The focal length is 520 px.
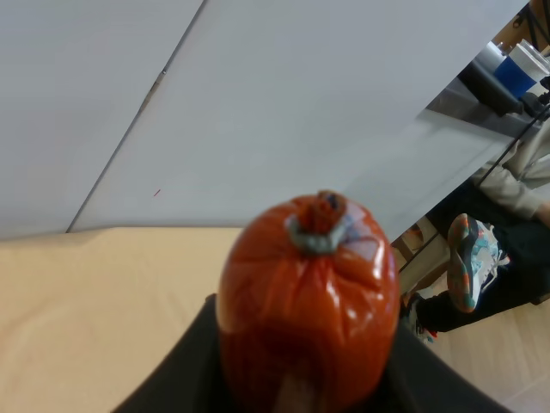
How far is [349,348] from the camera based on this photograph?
0.078 meters

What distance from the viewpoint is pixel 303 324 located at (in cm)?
7.6

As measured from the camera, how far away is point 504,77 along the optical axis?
3.227ft

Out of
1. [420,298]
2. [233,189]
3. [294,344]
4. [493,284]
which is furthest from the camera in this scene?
[420,298]

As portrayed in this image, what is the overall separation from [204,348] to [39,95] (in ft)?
1.260

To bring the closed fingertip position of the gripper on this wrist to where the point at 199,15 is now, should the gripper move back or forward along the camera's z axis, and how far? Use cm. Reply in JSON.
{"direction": "forward", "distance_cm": 31.0}

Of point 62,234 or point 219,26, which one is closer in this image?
point 219,26

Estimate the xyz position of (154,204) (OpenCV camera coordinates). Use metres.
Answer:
(-0.143, -0.004, 0.610)

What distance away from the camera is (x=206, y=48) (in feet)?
1.510

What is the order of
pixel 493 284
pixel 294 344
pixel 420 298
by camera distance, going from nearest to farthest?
pixel 294 344, pixel 493 284, pixel 420 298

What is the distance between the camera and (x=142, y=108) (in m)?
0.480

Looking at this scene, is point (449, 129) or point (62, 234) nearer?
point (62, 234)

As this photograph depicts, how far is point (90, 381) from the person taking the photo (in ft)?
1.515

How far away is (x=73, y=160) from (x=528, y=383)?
2290mm

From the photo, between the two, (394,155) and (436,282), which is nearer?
(394,155)

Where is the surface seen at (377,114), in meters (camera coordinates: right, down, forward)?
(0.135, -0.125, 0.711)

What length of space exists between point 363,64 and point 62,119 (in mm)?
332

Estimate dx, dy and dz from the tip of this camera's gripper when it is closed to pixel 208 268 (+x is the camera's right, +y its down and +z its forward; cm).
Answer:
(-8.9, 4.7, 52.9)

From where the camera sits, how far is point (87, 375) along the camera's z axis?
0.463m

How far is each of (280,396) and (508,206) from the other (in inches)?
72.41

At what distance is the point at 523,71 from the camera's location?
97.5cm

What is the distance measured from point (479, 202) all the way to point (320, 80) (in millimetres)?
1380

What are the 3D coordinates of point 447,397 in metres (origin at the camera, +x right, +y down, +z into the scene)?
(0.024, 0.027, 0.075)

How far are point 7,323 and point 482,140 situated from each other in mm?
890

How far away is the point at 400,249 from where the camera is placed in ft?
7.823

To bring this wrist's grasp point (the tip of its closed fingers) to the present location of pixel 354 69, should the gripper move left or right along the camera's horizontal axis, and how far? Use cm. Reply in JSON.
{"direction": "right", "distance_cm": 8.4}

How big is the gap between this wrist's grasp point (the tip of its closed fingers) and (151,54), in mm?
369
